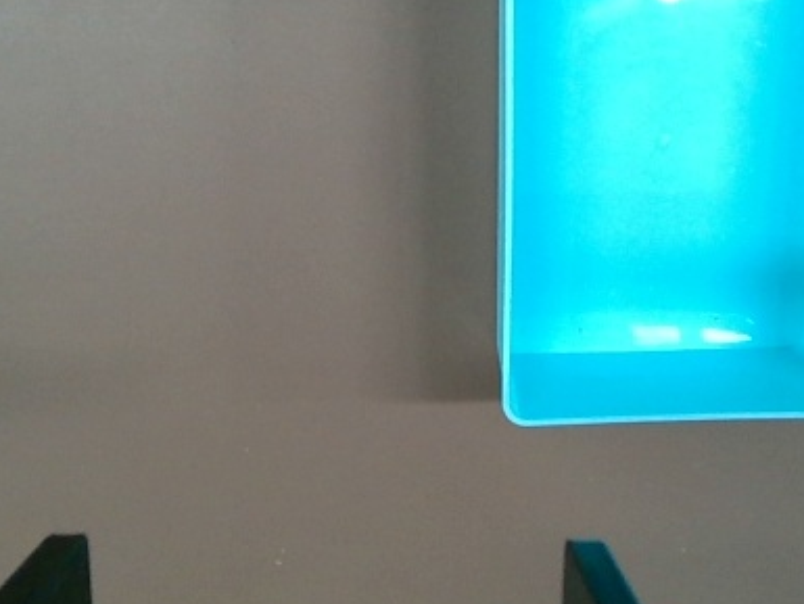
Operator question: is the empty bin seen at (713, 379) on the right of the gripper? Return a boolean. true
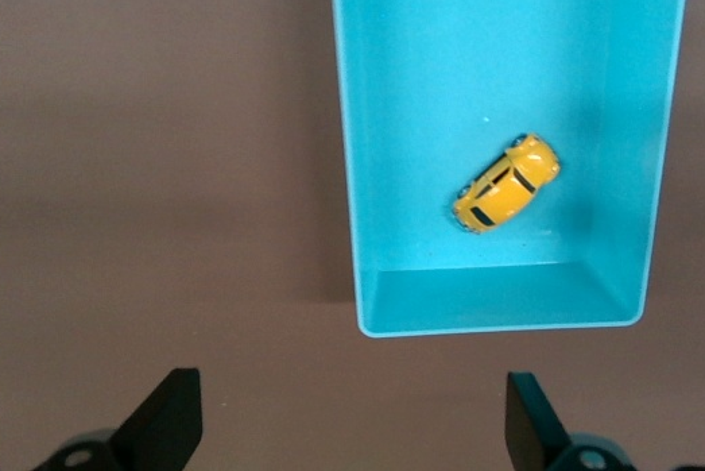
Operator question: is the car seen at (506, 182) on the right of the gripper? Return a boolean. true
